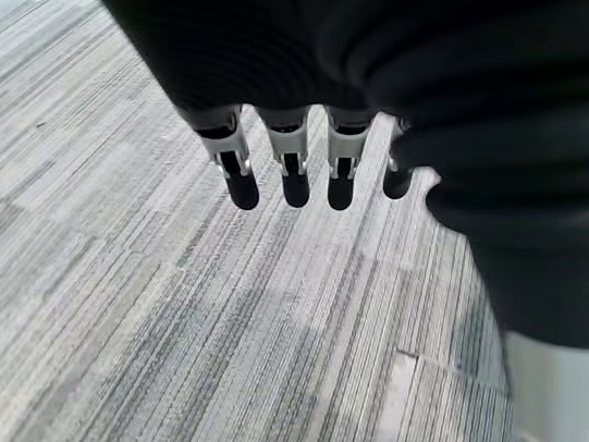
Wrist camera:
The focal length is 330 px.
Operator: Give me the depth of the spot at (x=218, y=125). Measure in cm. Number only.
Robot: 11.2
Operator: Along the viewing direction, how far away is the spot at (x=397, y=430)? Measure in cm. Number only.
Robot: 35.9
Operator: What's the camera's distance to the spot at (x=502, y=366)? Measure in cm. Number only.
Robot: 39.3
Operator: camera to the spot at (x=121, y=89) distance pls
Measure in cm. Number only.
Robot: 68.7
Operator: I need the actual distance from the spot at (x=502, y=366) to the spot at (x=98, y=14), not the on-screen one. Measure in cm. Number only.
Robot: 108.9
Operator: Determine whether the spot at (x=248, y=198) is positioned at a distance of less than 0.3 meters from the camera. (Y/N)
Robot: Y.
